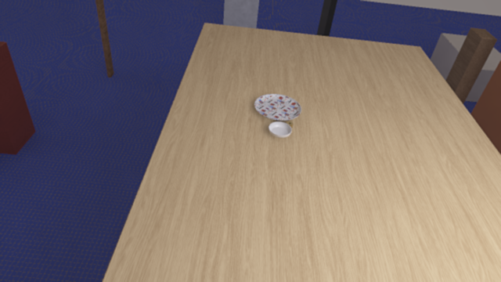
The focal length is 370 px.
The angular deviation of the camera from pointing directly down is 52°.
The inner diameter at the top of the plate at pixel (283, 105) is 6.3 inches.
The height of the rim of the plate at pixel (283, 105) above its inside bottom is 0.5 inches.
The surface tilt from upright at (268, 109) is 90°.
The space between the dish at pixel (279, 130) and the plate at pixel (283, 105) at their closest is 0.8 inches.
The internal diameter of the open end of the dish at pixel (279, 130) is 2.8 inches.
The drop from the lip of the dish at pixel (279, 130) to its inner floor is 0.6 inches.
